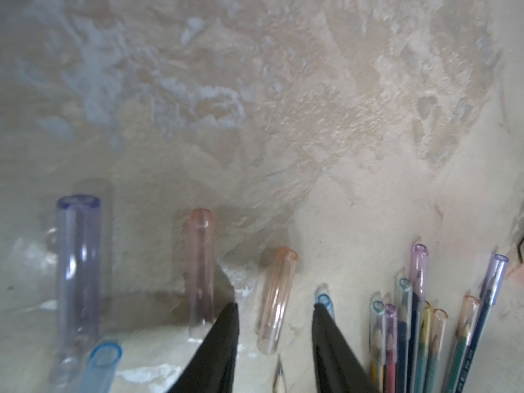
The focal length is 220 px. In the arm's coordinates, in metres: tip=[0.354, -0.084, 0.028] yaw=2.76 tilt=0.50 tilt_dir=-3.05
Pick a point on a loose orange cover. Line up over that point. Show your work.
Loose orange cover: pixel (280, 289)
Spot straight below the gripper: (268, 299)
Offset right in the picture ≈ 0.006 m
Offset up in the picture ≈ 0.004 m
Picture right, in the arm's axes = (cos(yaw), sin(yaw)) = (cos(2.76), sin(2.76)) = (-0.928, 0.372)
Picture up, in the arm's axes = (-sin(yaw), cos(yaw)) = (-0.372, -0.928)
Move = offset right × picture right + offset up × picture up = 0.006 × (-0.928, 0.372) + 0.004 × (-0.372, -0.928) = (-0.007, -0.001) m
Target = tip + move = (0.354, -0.084) + (-0.007, -0.001) = (0.347, -0.085) m
Length of the move = √((-0.007)² + (-0.001)²) = 0.007 m
Lined up before the move (within 0.02 m)? 0.007 < 0.02, so yes
